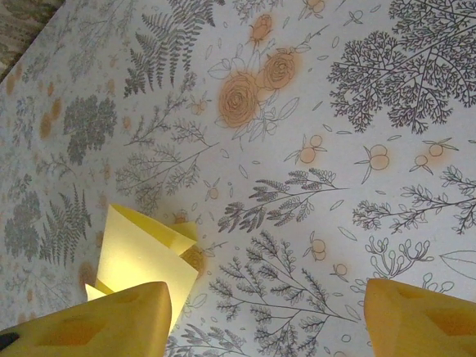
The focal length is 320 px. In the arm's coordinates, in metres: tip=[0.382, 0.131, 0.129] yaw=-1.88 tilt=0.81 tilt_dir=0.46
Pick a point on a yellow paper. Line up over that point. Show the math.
Yellow paper: pixel (142, 249)
Going straight down, the gripper lands at: (383, 252)
Offset right in the picture ~ -0.189 m
Offset up in the picture ~ -0.006 m
Picture right, in the arm's axes = (cos(yaw), sin(yaw)) = (cos(-1.88), sin(-1.88)) = (-0.304, -0.953)
Picture up, in the arm's axes = (-sin(yaw), cos(yaw)) = (0.953, -0.304)
Move = offset right * picture right + offset up * picture up = -0.189 * (-0.304, -0.953) + (-0.006) * (0.953, -0.304) = (0.052, 0.182) m
New position = tip + move = (0.382, 0.131) + (0.052, 0.182) = (0.434, 0.313) m
Distance to move = sqrt(0.052**2 + 0.182**2) = 0.189 m
Lined up before the move (within 0.02 m)? 0.189 >= 0.02, so no
